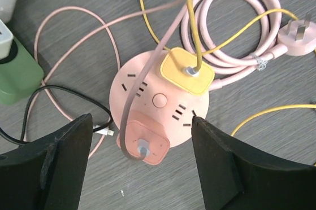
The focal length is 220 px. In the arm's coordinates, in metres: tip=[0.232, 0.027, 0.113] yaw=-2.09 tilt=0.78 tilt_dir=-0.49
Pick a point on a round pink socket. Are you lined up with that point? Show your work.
Round pink socket: pixel (158, 97)
Going straight down, the gripper lands at: (144, 106)
Error right in the image ≈ 0.014 m
Error up in the image ≈ 0.008 m
Image right, in the arm's axes = (cos(yaw), sin(yaw)) = (cos(-2.09), sin(-2.09)) = (-0.496, -0.868)
Image up, in the arm's axes = (-sin(yaw), cos(yaw)) = (0.868, -0.496)
Move = error right × image right + error up × image up = 0.014 × (-0.496, -0.868) + 0.008 × (0.868, -0.496) = (0.000, -0.016) m
Target = tip + move = (0.232, 0.027) + (0.000, -0.016) = (0.232, 0.011) m
Length of the move = √(0.000² + (-0.016)²) = 0.016 m
Lined up (within 0.02 m)? 0.016 < 0.02, so yes
